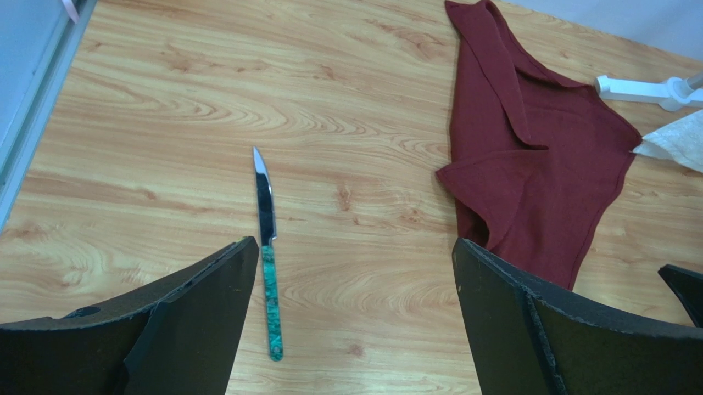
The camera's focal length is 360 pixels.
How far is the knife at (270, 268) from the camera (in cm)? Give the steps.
Actual size ≈ 22.1 cm
Opposite edges: (261, 157), (278, 360)
Size in pixels = √((278 − 261)² + (360 − 157)²) = 204 px
Depth = focal length × actual size ÷ size in pixels = 360 × 22.1 ÷ 204 = 39.0 cm
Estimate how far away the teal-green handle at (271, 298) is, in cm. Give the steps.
Actual size ≈ 11.7 cm
Opposite edges: (267, 245), (277, 361)
Size in pixels = √((277 − 267)² + (361 − 245)²) = 116 px
Depth = focal length × actual size ÷ size in pixels = 360 × 11.7 ÷ 116 = 36.3 cm
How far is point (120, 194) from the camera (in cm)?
36.7
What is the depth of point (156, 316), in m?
0.075
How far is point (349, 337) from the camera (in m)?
0.381
